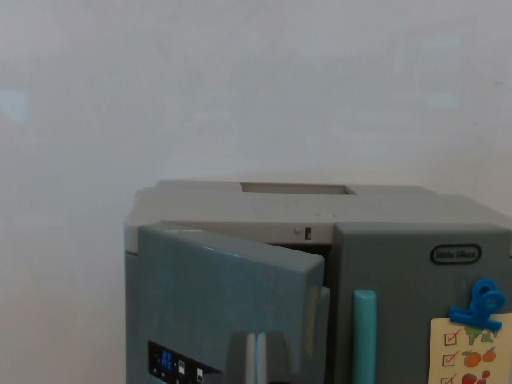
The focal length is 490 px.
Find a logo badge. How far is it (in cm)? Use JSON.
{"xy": [456, 254], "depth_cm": 42.8}
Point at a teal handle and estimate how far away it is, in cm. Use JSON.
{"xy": [365, 336], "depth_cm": 42.5}
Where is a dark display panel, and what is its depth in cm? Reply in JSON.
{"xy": [171, 362], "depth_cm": 38.5}
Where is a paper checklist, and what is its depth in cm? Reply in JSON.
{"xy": [472, 352], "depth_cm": 44.0}
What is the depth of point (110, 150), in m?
0.565
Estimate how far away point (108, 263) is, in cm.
59.0
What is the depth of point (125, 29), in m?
0.542
